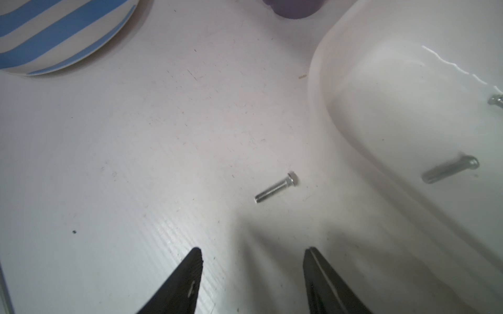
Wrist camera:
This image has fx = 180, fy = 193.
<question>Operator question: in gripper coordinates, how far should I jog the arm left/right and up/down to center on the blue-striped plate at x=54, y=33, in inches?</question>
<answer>Left 8.8 in, up 4.5 in</answer>
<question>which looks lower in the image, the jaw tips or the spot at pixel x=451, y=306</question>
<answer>The spot at pixel x=451, y=306</answer>
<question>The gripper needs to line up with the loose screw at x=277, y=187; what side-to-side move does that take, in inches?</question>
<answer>Right 0.7 in</answer>
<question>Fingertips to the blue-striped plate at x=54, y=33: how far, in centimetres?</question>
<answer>30.1 cm</answer>
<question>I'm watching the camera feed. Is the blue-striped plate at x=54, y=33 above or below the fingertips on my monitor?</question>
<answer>Above</answer>
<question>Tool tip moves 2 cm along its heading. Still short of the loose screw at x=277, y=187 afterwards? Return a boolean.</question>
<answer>True</answer>
